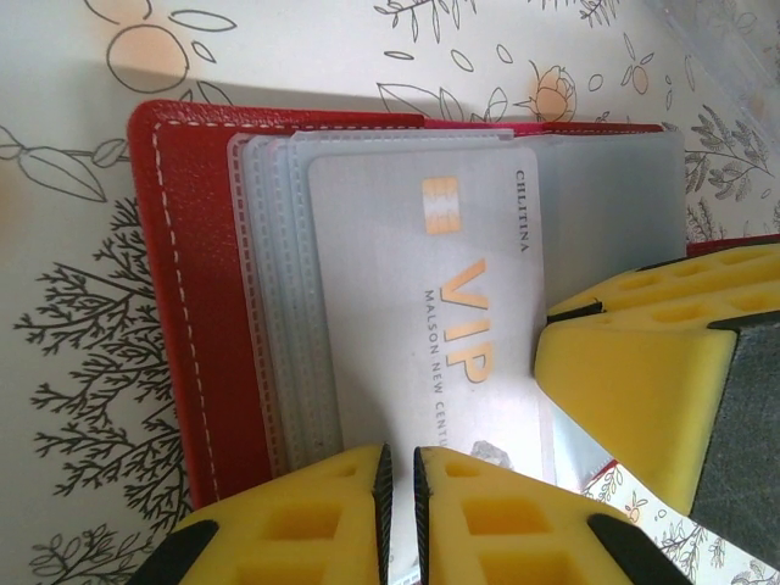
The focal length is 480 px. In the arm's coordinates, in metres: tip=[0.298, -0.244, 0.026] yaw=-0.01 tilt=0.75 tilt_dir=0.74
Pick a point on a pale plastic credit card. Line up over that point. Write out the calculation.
Pale plastic credit card: pixel (414, 306)
Where the gripper would land: (397, 464)
Error right in the image ≈ 0.002 m
Error up in the image ≈ 0.032 m
Image right, in the arm's axes = (cos(yaw), sin(yaw)) = (cos(-0.01), sin(-0.01)) = (1.000, -0.010)
Image up, in the arm's axes = (-sin(yaw), cos(yaw)) = (0.010, 1.000)
Move = error right · image right + error up · image up = 0.002 · (1.000, -0.010) + 0.032 · (0.010, 1.000) = (0.002, 0.032) m
New position = tip + move = (0.298, -0.244) + (0.002, 0.032) = (0.300, -0.212) m
Length of the move = √(0.002² + 0.032²) = 0.032 m
Lined up already (within 0.02 m)? 0.032 ≥ 0.02, so no
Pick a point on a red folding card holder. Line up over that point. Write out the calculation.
Red folding card holder: pixel (184, 306)
Where the gripper would land: (397, 464)
Error right in the image ≈ -0.040 m
Error up in the image ≈ 0.033 m
Image right, in the arm's axes = (cos(yaw), sin(yaw)) = (cos(-0.01), sin(-0.01)) = (1.000, -0.010)
Image up, in the arm's axes = (-sin(yaw), cos(yaw)) = (0.010, 1.000)
Move = error right · image right + error up · image up = -0.040 · (1.000, -0.010) + 0.033 · (0.010, 1.000) = (-0.040, 0.033) m
New position = tip + move = (0.298, -0.244) + (-0.040, 0.033) = (0.258, -0.211) m
Length of the move = √((-0.040)² + 0.033²) = 0.052 m
Lined up already (within 0.02 m)? 0.052 ≥ 0.02, so no
